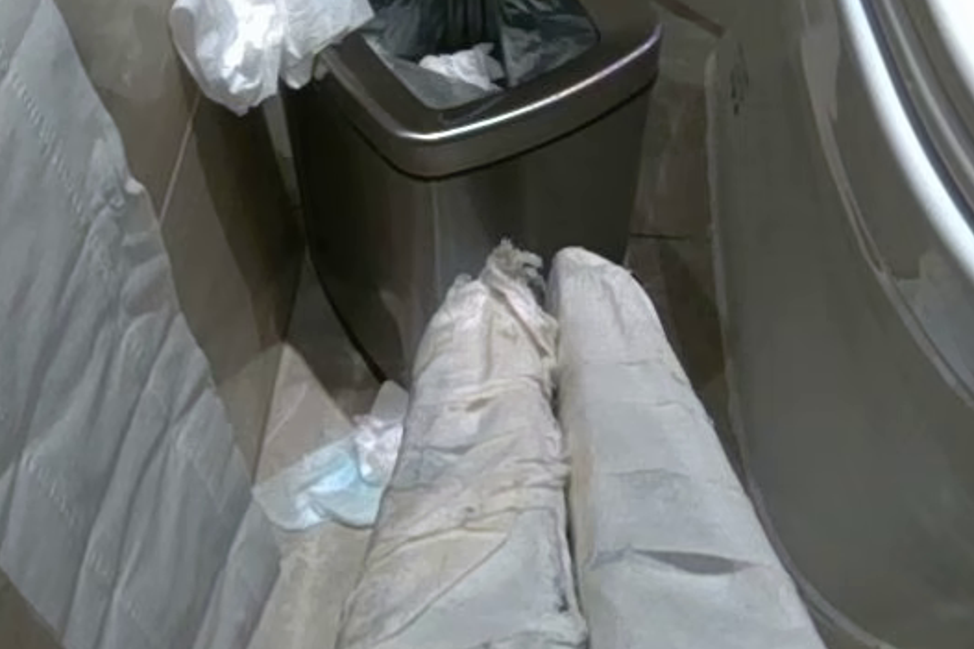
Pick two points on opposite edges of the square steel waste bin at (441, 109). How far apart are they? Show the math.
Actual size ≈ 21.5 cm
Edge pixels: (290, 137), (656, 70)
Size in pixels = √((656 − 290)² + (137 − 70)²) = 372 px
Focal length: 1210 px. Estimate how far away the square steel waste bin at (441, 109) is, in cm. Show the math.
Distance = focal length × actual size ÷ size in pixels = 1210 × 21.5 ÷ 372 = 69.9 cm
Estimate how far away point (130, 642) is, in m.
0.331
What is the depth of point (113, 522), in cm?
30.5
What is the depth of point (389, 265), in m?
0.732
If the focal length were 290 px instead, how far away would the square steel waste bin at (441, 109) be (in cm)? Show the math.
Distance = focal length × actual size ÷ size in pixels = 290 × 21.5 ÷ 372 = 16.8 cm
